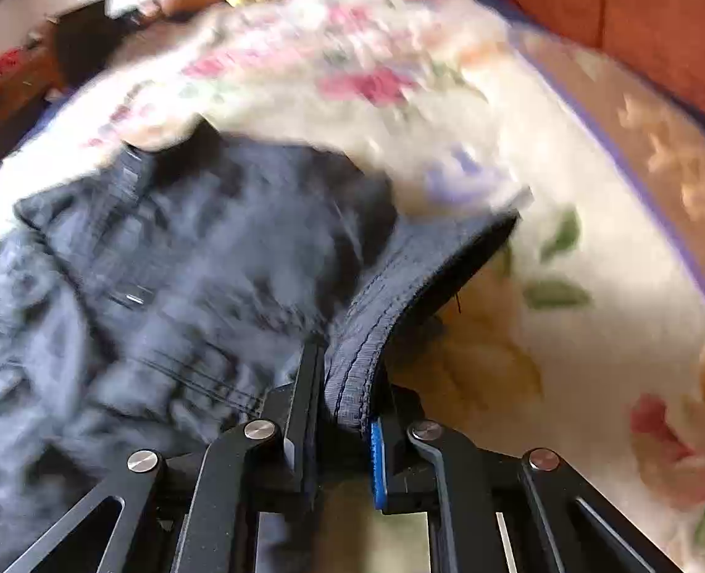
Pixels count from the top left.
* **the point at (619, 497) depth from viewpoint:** 165 millimetres
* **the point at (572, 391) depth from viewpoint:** 223 millimetres
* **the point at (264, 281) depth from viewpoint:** 283 millimetres
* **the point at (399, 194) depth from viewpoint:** 373 millimetres
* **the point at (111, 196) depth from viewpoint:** 398 millimetres
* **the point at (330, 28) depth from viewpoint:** 841 millimetres
